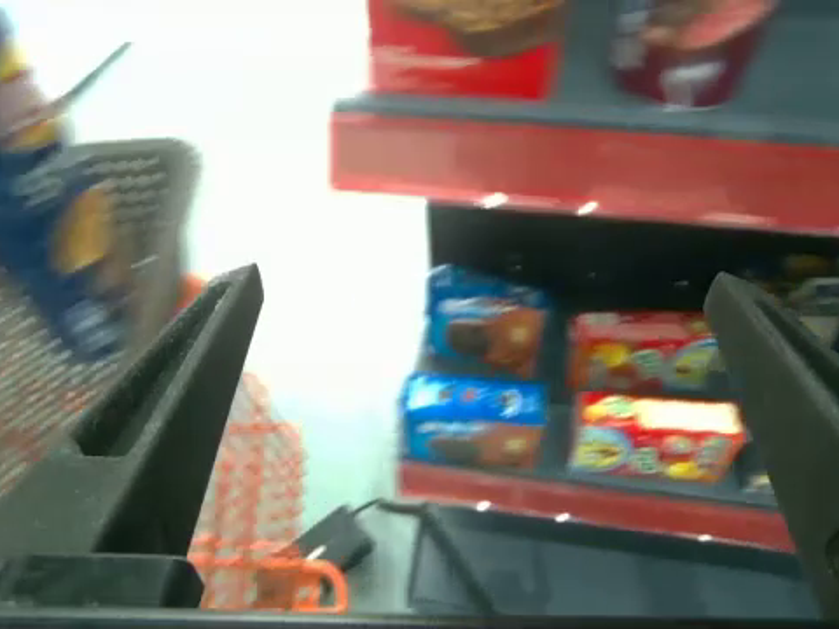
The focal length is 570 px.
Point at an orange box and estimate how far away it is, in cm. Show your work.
Position in the image: (642, 435)
Edge pixels: (576, 431), (743, 444)
Apparent span = √((743 − 576)² + (444 − 431)²) = 168 px
Physical span ≈ 15.4 cm
Depth = focal length × physical span / apparent span = 570 × 15.4 / 168 = 52.2 cm
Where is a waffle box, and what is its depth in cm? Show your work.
Position in the image: (451, 46)
Edge pixels: (371, 49), (558, 49)
Apparent span = 558 − 371 = 187 px
Physical span ≈ 9.2 cm
Depth = focal length × physical span / apparent span = 570 × 9.2 / 187 = 28.0 cm
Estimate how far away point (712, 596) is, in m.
0.866
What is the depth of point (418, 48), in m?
0.280
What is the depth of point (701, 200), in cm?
28.9
